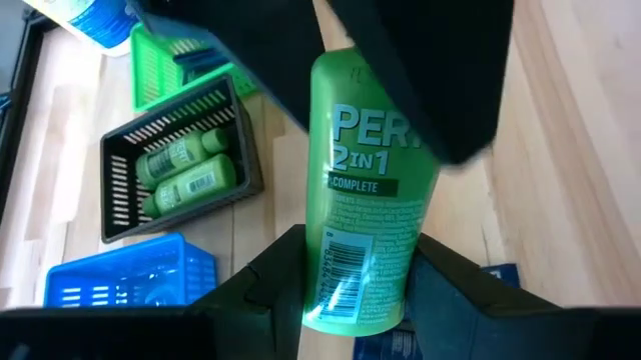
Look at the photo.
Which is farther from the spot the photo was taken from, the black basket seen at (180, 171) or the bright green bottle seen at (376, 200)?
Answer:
The black basket.
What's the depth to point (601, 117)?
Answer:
About 9.5 inches.
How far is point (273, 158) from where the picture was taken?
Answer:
It's roughly 12.6 inches from the lens.
